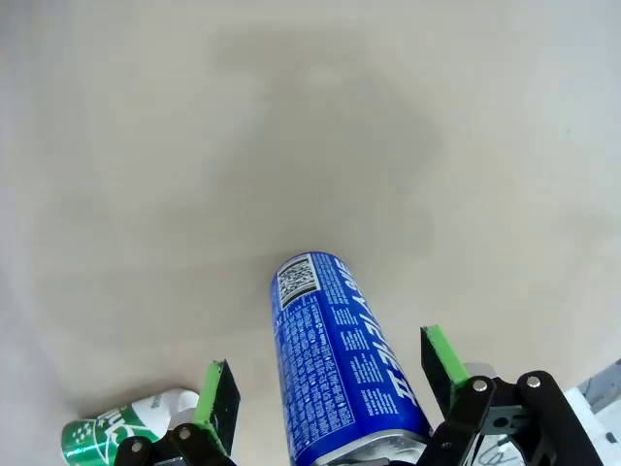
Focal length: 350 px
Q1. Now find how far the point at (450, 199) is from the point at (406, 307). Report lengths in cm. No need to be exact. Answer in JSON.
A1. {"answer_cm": 8}

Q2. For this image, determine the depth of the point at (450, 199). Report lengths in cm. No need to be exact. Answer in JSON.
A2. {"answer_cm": 21}

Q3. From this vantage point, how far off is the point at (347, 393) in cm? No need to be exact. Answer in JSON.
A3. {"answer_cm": 10}

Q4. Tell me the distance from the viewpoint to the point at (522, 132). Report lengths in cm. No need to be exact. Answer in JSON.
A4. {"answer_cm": 20}

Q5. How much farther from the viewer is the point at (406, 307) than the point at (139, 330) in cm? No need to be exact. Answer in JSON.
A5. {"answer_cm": 4}

